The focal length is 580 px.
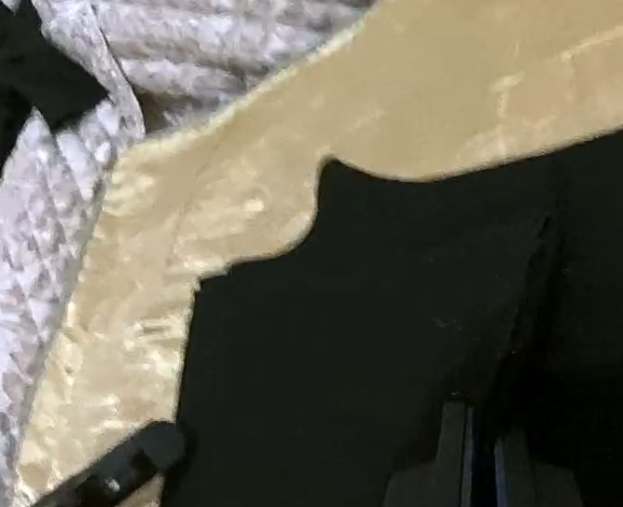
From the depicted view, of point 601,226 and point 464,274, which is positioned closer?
point 601,226

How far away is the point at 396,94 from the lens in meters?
0.304

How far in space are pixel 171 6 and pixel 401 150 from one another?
390 millimetres

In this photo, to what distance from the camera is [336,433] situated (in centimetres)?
17.5

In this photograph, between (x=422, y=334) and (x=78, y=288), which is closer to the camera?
(x=422, y=334)

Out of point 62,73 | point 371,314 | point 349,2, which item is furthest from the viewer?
point 62,73

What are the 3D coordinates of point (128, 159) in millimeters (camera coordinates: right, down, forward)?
(-206, -101, 606)

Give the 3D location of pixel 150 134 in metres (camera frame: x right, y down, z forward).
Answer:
(-0.183, -0.128, 0.611)

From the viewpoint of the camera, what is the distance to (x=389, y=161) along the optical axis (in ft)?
0.879

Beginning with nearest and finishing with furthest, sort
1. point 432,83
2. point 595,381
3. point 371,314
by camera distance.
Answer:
point 595,381, point 371,314, point 432,83

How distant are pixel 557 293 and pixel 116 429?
32.8cm

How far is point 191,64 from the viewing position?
0.569 metres

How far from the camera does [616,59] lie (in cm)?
17.8

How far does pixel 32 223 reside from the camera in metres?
0.561

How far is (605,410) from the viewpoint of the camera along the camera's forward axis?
0.108 meters

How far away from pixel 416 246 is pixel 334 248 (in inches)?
1.83

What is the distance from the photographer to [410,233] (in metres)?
0.185

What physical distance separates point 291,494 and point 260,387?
0.166 ft

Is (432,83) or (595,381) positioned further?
(432,83)

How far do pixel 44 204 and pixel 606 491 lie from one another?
0.599m

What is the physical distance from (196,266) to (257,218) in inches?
2.46

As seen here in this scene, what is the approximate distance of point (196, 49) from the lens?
21.85 inches

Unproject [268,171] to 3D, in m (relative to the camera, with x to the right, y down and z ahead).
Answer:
(-0.033, -0.058, 0.413)
